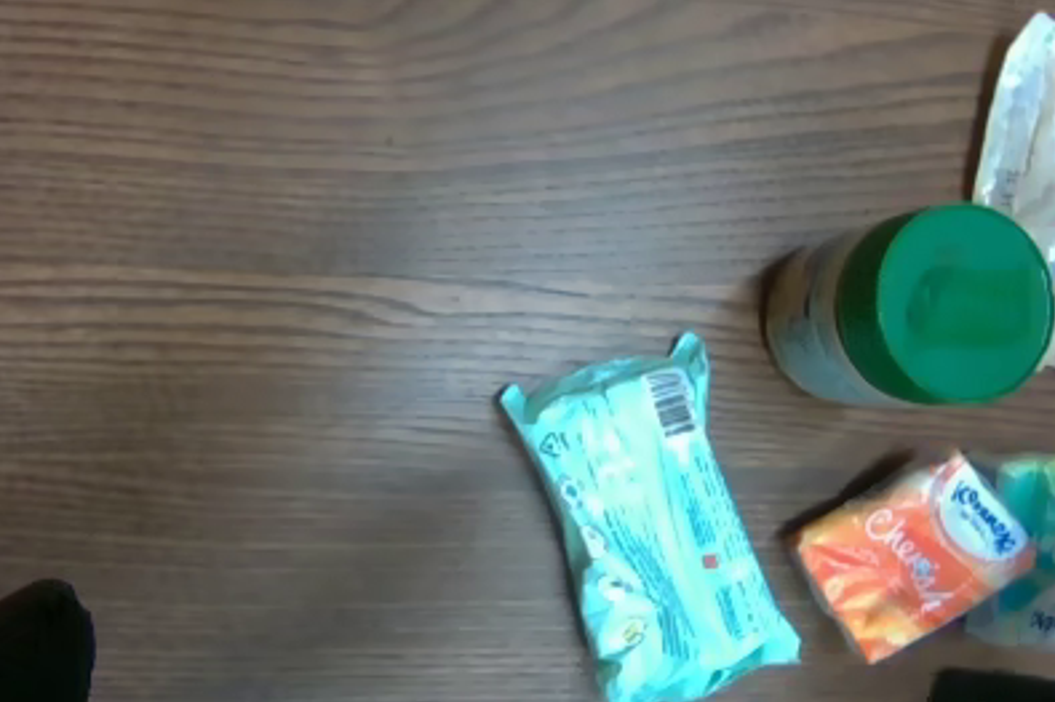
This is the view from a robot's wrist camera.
Before I pick it up, is the orange pack wider than 7 in? Return a boolean.
false
Before I pick it up, is the green-lidded jar wider than 3.3 in? Return a boolean.
false
Can u tell how long the green-lidded jar is
Report lengths in inches. Roughly is fine. Leave out the unit.
4
